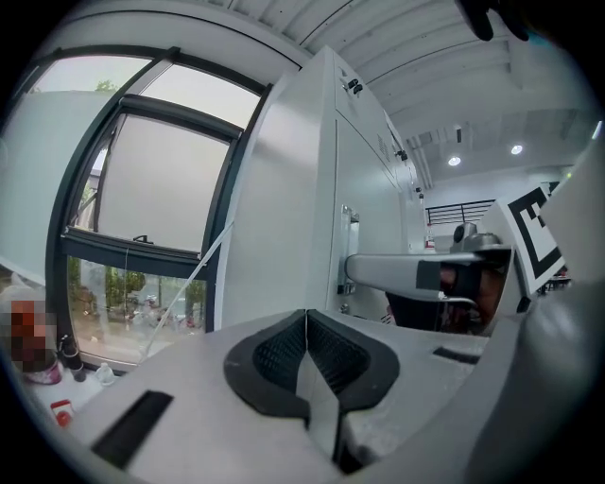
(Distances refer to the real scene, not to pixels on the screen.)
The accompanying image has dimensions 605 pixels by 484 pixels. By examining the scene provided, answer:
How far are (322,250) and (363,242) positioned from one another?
0.086 meters

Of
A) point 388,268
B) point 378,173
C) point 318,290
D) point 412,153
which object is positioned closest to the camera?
point 388,268

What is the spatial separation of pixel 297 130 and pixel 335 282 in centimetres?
23.9

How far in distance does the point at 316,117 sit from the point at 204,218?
0.765m

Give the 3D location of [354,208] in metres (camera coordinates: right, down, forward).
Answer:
(0.070, -0.044, 0.187)

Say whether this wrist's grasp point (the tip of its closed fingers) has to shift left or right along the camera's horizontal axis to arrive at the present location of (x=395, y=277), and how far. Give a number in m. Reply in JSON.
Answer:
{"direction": "right", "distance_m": 0.054}

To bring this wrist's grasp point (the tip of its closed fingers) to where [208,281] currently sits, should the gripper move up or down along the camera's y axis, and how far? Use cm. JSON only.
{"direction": "down", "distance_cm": 14.9}

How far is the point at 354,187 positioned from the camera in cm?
19.0

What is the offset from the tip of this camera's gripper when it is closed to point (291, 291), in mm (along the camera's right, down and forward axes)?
(-21, 1, 36)

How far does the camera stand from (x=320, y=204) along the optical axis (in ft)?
0.475

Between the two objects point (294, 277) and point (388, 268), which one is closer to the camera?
point (388, 268)

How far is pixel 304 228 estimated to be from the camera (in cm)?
14.4

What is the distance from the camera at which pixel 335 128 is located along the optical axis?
17.6 centimetres

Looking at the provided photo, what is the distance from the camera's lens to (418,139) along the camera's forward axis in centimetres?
305.9

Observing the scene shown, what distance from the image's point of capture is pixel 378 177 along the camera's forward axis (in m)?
0.261

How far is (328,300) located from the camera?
0.144 m

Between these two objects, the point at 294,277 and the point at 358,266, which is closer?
the point at 358,266

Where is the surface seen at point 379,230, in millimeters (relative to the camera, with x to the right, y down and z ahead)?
(136, -18, 239)

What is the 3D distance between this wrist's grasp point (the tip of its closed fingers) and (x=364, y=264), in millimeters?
53

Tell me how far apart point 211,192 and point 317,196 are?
2.683ft

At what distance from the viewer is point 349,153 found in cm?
19.2

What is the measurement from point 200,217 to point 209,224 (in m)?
0.081

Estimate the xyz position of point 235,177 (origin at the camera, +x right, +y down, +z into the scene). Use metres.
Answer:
(-0.384, -0.360, 0.729)

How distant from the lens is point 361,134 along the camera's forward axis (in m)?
0.235

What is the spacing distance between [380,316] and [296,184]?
0.273 m

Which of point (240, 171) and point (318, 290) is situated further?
point (240, 171)

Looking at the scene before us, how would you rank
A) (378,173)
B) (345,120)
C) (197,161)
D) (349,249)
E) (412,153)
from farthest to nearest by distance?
(412,153) → (197,161) → (378,173) → (345,120) → (349,249)
